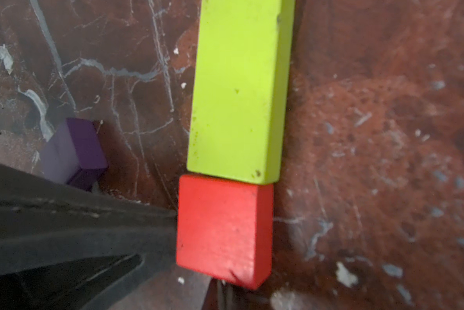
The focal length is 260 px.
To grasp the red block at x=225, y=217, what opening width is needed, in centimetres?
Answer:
3.2 centimetres
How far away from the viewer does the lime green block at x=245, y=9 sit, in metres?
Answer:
0.083 metres
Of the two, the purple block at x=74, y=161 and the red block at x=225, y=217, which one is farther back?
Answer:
the purple block
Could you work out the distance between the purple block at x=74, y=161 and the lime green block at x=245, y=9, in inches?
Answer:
4.0 inches
